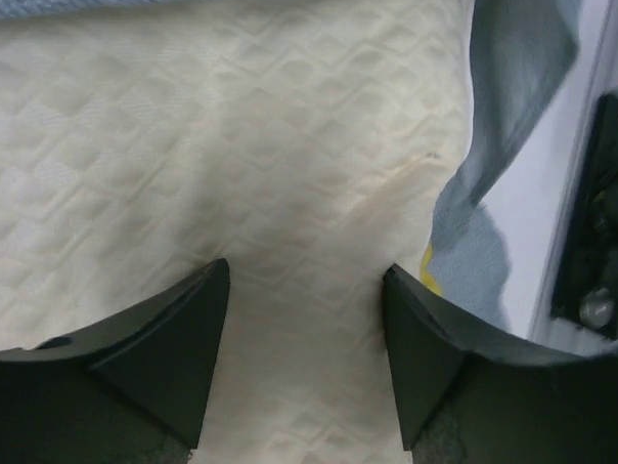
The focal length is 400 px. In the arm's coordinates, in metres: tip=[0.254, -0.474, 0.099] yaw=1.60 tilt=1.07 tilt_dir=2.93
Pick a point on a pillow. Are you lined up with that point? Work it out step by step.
Pillow: at (251, 126)
Going straight down, the gripper lands at: (305, 269)
Offset right in the picture: about -0.025 m
Offset up in the picture: about 0.048 m
Picture right, in the arm's axes = (cos(yaw), sin(yaw)) = (cos(1.60), sin(1.60)) = (-0.029, 1.000)
Picture up, in the arm's axes = (-sin(yaw), cos(yaw)) = (-1.000, -0.029)
Move = offset right * picture right + offset up * picture up = -0.025 * (-0.029, 1.000) + 0.048 * (-1.000, -0.029) = (-0.047, -0.026) m
Goal = tip + move = (0.254, -0.474) + (-0.047, -0.026) = (0.207, -0.500) m
Length of the move = sqrt((-0.047)^2 + (-0.026)^2) = 0.054 m
Lined up (within 0.02 m)? 0.054 >= 0.02, so no
